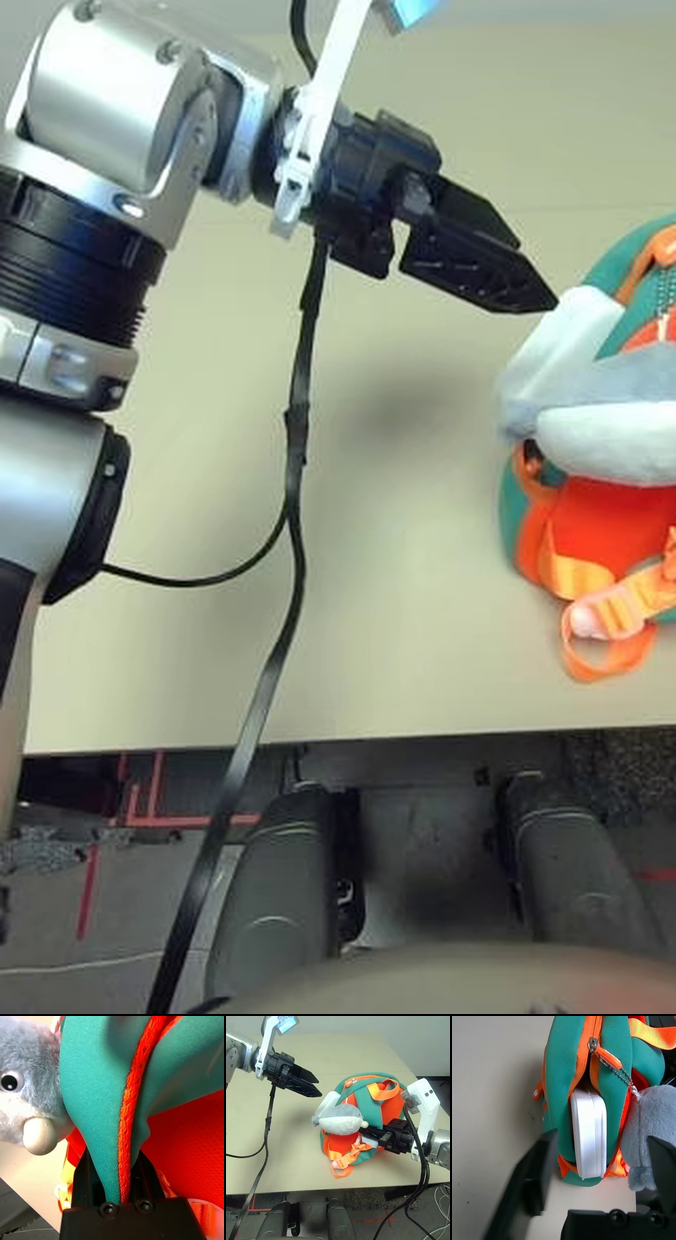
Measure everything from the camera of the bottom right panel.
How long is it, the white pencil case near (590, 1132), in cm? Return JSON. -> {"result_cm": 10.0}
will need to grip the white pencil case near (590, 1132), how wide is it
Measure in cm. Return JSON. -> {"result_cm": 3.2}
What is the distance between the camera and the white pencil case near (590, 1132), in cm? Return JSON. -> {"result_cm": 17.3}
